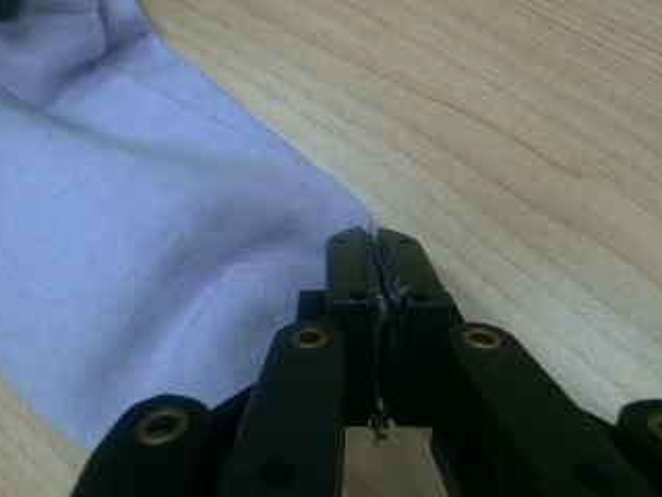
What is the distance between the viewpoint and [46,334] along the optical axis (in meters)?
0.087

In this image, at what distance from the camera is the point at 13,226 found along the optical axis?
9.4 cm

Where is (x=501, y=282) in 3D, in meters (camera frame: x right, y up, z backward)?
(0.043, -0.009, -0.115)

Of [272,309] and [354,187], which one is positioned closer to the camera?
[272,309]

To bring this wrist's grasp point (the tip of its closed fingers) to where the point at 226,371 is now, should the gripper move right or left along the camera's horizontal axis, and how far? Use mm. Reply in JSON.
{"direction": "left", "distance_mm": 27}

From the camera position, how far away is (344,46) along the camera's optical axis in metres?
0.142

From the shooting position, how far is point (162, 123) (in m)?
0.130

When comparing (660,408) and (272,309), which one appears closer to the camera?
(660,408)

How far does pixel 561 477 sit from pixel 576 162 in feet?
0.342

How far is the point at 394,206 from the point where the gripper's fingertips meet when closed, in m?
0.023

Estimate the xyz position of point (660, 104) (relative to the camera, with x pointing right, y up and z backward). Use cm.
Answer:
(9.9, 4.3, -13.5)

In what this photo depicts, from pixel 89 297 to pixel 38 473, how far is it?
0.155ft

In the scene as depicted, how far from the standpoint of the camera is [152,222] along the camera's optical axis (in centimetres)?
9.3

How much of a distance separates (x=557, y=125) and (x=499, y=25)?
4.0 cm

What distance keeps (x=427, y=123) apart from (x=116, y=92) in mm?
93

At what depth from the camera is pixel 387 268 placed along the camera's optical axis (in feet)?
0.282

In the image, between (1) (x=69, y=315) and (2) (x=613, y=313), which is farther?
(2) (x=613, y=313)

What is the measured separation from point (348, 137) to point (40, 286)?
0.085 meters

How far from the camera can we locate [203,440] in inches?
2.20

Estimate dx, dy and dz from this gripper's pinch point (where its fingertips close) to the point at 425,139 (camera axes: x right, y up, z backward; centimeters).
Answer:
(2.0, 3.8, -1.7)

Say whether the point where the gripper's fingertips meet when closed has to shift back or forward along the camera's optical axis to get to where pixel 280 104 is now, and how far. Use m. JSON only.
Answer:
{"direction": "forward", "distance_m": 0.021}

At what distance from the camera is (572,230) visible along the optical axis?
0.120 m

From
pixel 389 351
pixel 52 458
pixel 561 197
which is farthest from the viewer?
pixel 561 197

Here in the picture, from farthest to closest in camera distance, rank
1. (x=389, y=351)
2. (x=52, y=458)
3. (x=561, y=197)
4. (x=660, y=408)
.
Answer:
(x=561, y=197) → (x=52, y=458) → (x=389, y=351) → (x=660, y=408)

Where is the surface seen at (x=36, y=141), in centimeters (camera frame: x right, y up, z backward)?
(-6.8, 2.5, -10.2)

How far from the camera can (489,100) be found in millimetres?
135

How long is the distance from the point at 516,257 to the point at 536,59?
0.068 m
